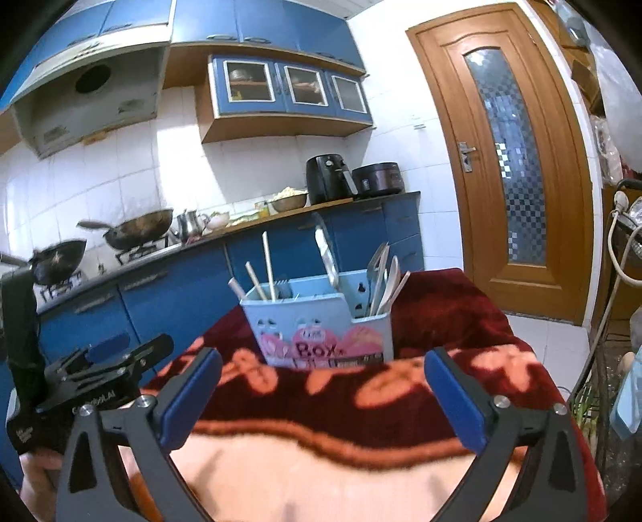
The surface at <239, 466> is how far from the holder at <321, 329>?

18.4 cm

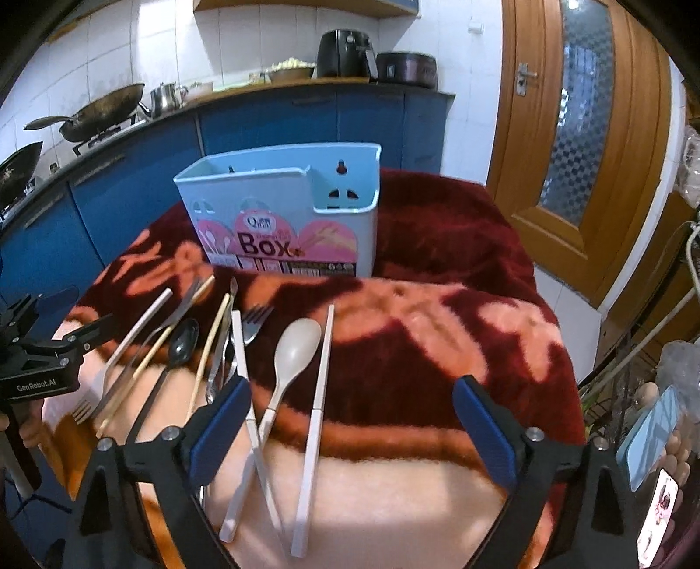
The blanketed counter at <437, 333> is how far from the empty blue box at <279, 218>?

15.4 cm

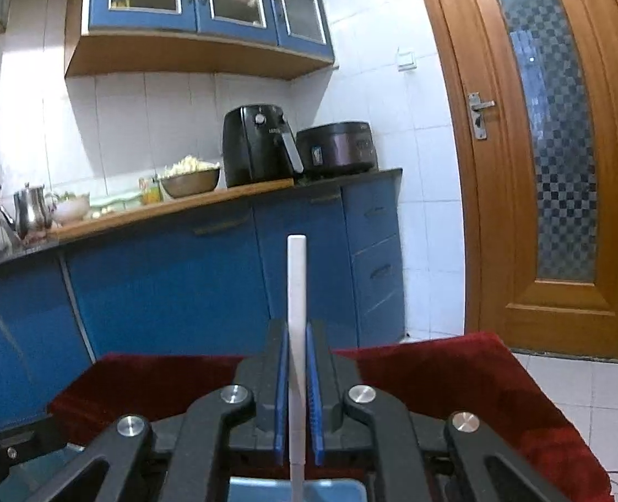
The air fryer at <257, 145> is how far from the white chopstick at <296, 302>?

102.7 cm

